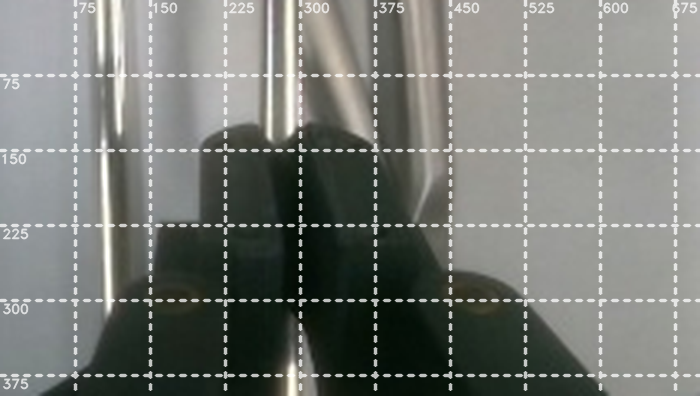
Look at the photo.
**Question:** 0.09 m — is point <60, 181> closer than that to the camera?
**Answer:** no

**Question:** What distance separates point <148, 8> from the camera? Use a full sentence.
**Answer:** The camera's distance to point <148, 8> comes out to 0.134 m.

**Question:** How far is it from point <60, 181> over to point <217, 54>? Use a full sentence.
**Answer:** distance from point <60, 181> to point <217, 54> is roughly 0.040 m

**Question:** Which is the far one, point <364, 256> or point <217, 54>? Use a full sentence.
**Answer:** Comparing how far point <364, 256> and point <217, 54> are from the camera, the farther is point <217, 54>.

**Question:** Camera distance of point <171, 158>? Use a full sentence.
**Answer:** The distance between the lens and point <171, 158> is 0.139 m.

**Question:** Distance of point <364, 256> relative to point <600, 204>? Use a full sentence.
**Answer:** Point <600, 204> and point <364, 256> sit about 0.110 m from each other.

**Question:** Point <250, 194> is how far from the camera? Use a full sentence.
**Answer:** In this image, the depth of point <250, 194> is roughly 0.081 m.

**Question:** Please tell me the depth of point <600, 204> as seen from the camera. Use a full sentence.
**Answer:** The z-distance from the camera to point <600, 204> is 0.172 m.

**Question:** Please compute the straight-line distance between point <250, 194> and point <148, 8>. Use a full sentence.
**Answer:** The Euclidean distance from point <250, 194> to point <148, 8> measures 0.070 m.

